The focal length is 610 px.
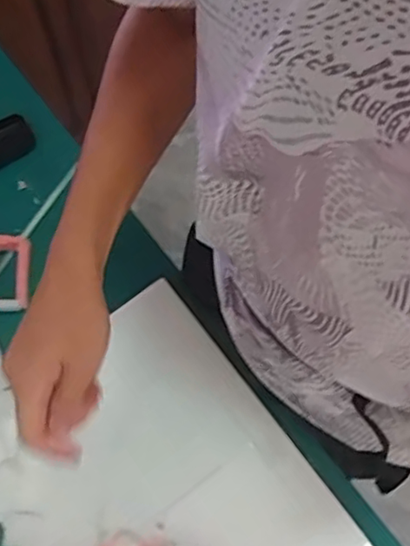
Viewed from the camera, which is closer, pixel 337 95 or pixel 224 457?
pixel 337 95

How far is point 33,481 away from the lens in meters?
0.67

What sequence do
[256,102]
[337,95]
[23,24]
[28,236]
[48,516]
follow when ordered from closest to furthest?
[337,95]
[256,102]
[48,516]
[28,236]
[23,24]

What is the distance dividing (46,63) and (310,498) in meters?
0.94

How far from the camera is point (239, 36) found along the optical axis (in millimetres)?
286

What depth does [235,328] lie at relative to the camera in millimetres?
571

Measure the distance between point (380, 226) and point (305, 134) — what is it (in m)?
0.06

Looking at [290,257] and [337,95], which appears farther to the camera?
[290,257]

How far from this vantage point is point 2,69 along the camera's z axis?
2.608 feet

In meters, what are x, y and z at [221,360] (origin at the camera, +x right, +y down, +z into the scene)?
(0.020, 0.103, 0.735)

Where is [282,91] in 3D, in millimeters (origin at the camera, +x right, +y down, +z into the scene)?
(35, -82, 276)

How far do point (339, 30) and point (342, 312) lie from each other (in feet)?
0.61

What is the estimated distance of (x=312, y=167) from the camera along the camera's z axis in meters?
0.30

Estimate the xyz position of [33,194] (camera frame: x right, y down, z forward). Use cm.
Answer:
(-22.4, -10.2, 78.4)

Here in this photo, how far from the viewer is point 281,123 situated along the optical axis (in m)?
0.29

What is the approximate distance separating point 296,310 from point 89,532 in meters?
0.40

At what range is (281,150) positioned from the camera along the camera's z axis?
0.30 metres

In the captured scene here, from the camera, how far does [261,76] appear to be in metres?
0.27

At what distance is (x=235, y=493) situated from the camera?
673mm

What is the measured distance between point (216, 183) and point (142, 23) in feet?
0.47

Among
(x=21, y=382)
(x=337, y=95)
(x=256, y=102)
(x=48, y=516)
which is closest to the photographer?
(x=337, y=95)

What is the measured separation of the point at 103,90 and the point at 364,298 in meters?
0.24

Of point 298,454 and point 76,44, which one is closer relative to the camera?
point 298,454
